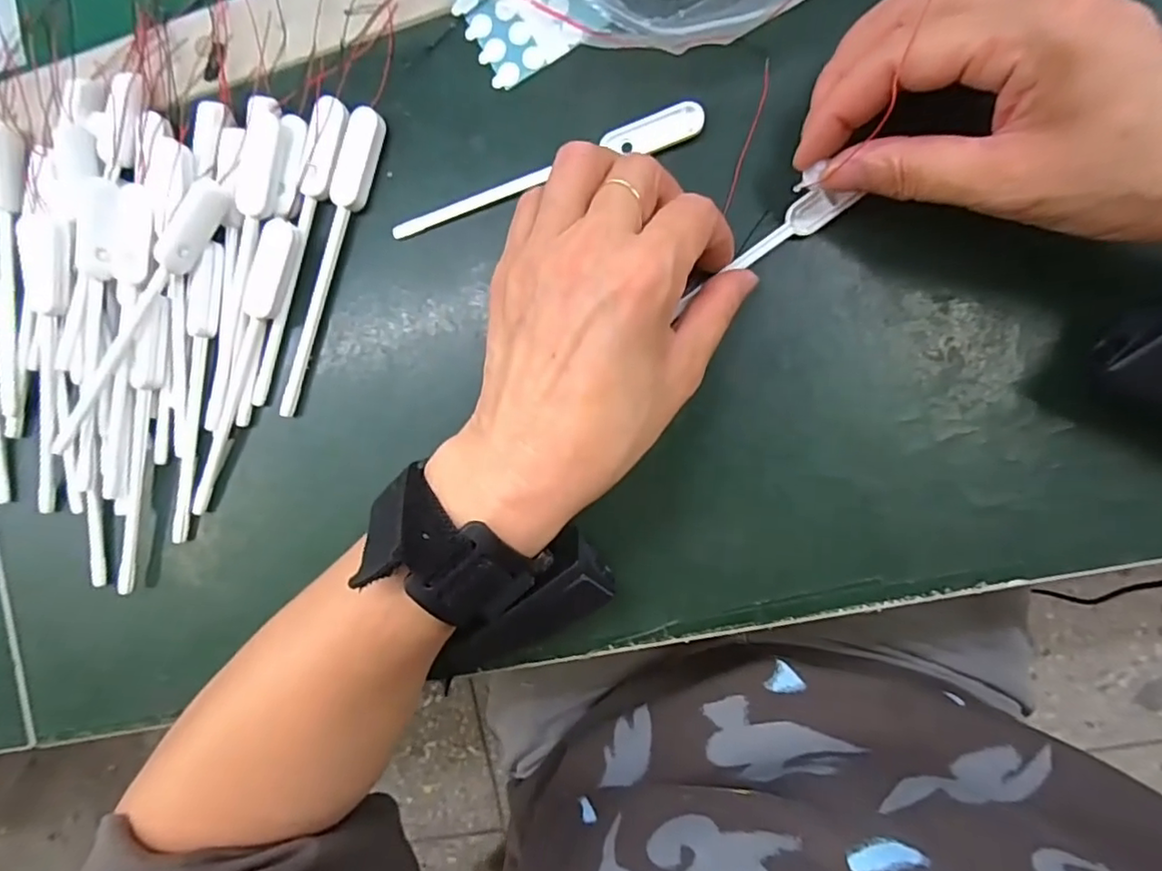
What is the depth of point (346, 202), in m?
0.28
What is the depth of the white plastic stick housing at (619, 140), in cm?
27.1
